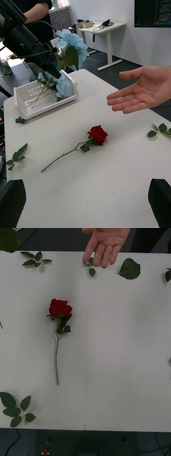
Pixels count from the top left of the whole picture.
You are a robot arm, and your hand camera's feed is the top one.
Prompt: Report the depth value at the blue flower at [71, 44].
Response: ~46.7 centimeters

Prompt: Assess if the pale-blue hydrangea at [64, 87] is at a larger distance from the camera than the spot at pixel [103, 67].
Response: No

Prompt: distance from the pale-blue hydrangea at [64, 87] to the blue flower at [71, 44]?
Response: ~41.9 centimeters

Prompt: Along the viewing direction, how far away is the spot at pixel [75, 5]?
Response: ~358.8 centimeters

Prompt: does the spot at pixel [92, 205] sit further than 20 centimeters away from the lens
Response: Yes

